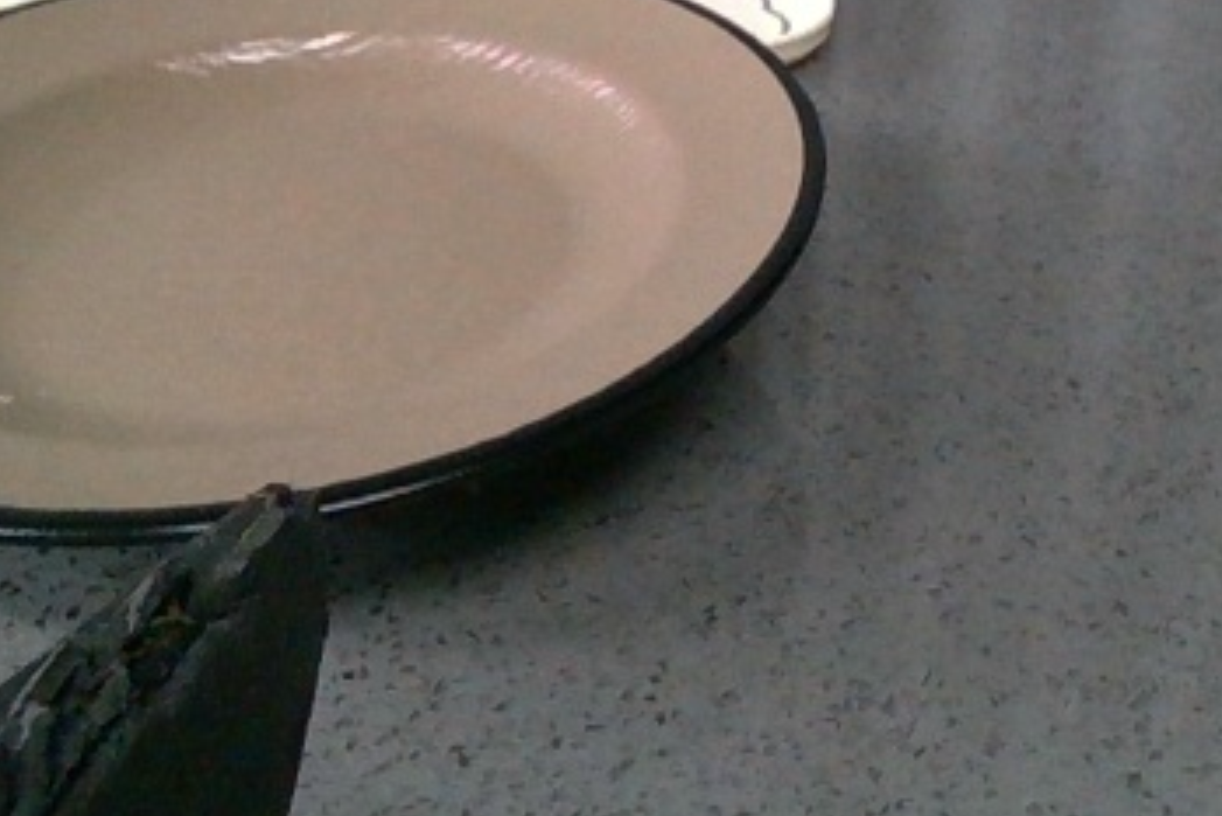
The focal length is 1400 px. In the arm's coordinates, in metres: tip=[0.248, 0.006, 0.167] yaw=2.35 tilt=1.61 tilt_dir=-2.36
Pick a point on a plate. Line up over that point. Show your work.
Plate: pixel (330, 225)
Where the gripper would land: below the picture
Offset right in the picture ≈ -0.105 m
Offset up in the picture ≈ 0.204 m
Picture right, in the arm's axes = (cos(yaw), sin(yaw)) = (cos(2.35), sin(2.35)) = (-0.703, 0.711)
Picture up, in the arm's axes = (-sin(yaw), cos(yaw)) = (-0.711, -0.703)
Move = offset right × picture right + offset up × picture up = -0.105 × (-0.703, 0.711) + 0.204 × (-0.711, -0.703) = (-0.071, -0.218) m
New position = tip + move = (0.248, 0.006) + (-0.071, -0.218) = (0.177, -0.212) m
Distance to move = √((-0.071)² + (-0.218)²) = 0.229 m
Lined up before moving (within 0.02 m)? 0.229 ≥ 0.02, so no
